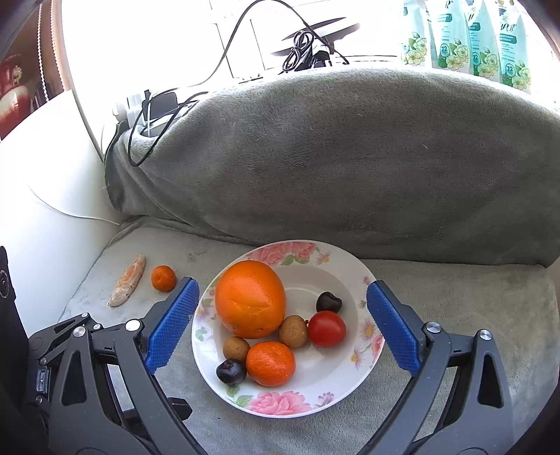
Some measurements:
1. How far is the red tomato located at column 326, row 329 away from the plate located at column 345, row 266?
Around 6.8 centimetres.
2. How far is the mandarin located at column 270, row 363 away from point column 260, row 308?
Around 4.5 centimetres.
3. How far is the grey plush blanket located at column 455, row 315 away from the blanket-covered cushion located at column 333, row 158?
Around 19.4 centimetres.
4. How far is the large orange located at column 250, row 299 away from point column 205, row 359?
Around 7.8 centimetres.
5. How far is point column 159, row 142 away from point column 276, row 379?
Around 24.9 centimetres.
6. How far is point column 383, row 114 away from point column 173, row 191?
Around 27.9 centimetres.
